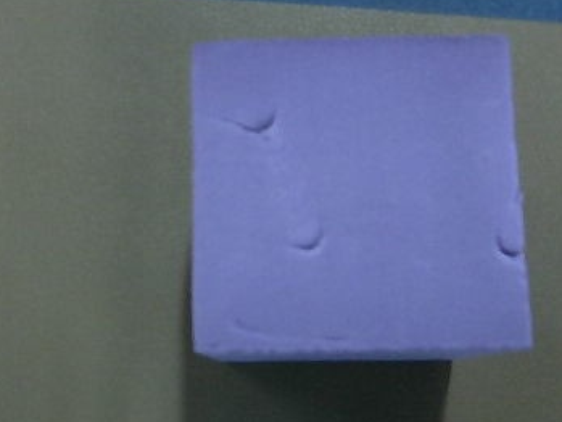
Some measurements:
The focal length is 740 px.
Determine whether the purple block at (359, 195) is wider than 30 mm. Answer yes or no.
Yes.
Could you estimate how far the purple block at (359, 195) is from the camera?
146 mm.
